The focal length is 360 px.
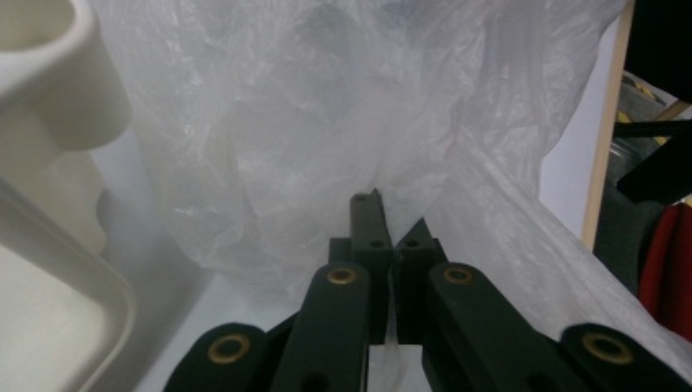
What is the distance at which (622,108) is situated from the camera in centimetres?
144.5

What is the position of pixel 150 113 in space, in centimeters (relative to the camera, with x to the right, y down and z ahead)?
(-6.3, -2.7, 11.4)

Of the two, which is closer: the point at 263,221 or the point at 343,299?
the point at 343,299

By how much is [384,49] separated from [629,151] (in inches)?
63.23

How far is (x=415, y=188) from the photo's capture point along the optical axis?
0.351 ft

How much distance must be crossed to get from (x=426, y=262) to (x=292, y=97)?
86 mm

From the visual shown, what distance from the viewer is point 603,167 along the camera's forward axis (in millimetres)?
194

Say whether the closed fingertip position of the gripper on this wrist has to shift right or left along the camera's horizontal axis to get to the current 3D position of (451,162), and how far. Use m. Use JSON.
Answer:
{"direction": "right", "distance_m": 0.026}

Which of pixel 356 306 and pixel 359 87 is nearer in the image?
pixel 356 306

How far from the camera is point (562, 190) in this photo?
7.00 inches

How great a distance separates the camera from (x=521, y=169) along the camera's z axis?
0.147 meters

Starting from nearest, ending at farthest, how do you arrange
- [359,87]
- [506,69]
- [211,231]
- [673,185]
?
1. [211,231]
2. [359,87]
3. [506,69]
4. [673,185]

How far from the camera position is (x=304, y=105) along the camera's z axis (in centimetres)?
13.2

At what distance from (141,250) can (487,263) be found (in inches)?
4.49

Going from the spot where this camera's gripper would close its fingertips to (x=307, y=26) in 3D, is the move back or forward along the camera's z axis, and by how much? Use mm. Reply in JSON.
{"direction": "forward", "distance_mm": 37}

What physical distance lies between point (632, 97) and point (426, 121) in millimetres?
1862

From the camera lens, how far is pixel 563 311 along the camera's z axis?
0.378 feet

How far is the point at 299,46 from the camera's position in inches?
5.75

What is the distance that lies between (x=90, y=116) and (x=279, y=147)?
6.1cm

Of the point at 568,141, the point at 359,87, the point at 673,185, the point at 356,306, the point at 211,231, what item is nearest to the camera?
the point at 356,306

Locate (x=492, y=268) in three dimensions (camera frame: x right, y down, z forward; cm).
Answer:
(4.7, 2.3, 11.3)

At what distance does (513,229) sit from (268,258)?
0.265ft

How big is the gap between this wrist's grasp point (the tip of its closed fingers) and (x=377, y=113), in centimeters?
4.1

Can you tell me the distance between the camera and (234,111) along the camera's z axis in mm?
124

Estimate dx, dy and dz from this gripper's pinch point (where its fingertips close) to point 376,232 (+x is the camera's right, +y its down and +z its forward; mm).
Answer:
(-2, 1, -29)

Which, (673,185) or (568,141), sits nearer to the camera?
(568,141)

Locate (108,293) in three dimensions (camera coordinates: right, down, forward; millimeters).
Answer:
(-53, 22, 78)
